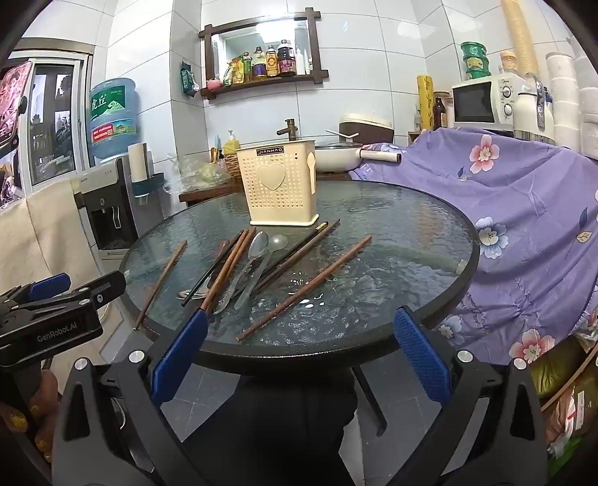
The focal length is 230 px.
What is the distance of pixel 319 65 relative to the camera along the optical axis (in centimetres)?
106.9

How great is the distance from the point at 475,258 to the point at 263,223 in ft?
1.253

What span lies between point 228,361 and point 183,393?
91.2 cm

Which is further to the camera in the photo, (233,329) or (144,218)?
(144,218)

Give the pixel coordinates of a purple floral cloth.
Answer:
(523, 224)

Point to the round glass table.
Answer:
(392, 232)

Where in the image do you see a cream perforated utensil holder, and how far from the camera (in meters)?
(279, 185), 0.408 meters

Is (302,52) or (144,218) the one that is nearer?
(144,218)

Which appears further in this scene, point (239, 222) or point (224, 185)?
point (224, 185)

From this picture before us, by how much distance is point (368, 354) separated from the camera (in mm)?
172

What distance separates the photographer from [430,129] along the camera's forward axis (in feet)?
3.417

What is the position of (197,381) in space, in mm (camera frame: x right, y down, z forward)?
(-450, 623, 814)

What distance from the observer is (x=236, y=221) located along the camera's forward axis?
1.660 ft

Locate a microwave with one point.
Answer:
(482, 99)

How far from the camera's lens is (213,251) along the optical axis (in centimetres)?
37.0

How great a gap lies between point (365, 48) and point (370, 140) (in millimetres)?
701

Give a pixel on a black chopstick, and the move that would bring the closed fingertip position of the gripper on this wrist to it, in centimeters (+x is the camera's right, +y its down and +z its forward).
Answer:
(199, 283), offset (-12.4, 1.6, 13.5)

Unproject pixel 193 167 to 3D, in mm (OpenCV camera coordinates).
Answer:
(-515, -360, 1008)

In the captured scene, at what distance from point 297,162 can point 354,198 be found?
25.4cm

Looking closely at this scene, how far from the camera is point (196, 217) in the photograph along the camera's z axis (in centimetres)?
58.6

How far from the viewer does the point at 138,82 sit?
0.768 meters

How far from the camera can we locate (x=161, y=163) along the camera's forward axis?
3.160ft
